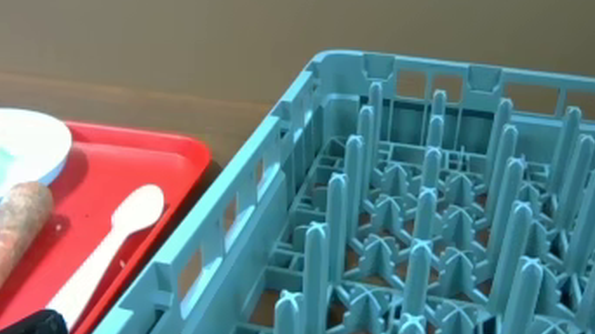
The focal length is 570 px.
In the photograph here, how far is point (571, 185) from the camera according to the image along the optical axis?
43.3 centimetres

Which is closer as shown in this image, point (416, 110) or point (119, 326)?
point (119, 326)

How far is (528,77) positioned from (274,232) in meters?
0.260

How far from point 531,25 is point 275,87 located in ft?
0.929

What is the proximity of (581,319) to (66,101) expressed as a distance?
1.830 feet

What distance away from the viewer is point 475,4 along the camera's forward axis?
0.550 m

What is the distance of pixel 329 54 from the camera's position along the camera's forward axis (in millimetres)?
501

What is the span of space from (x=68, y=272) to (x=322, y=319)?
18.5 cm

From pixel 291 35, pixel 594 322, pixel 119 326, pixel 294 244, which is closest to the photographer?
pixel 119 326

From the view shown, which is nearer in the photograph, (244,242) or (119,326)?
(119,326)

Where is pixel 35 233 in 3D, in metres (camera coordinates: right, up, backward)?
(-0.181, -0.046, -0.410)

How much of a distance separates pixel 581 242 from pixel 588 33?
26.0cm

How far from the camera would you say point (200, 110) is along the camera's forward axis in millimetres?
635

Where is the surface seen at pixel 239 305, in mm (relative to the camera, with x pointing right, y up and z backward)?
(-33, -80, -338)

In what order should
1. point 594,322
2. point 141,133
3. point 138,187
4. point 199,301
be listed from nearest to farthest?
point 199,301 < point 594,322 < point 138,187 < point 141,133

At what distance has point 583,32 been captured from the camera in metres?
0.539

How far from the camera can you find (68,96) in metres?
0.659

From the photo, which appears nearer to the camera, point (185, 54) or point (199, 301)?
point (199, 301)

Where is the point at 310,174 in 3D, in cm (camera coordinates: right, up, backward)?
(1.2, -0.6, -47.9)

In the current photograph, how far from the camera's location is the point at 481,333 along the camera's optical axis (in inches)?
12.85

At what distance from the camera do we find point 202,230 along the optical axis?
278 millimetres

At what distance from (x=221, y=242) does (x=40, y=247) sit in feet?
0.580

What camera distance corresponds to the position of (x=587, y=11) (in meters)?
0.528
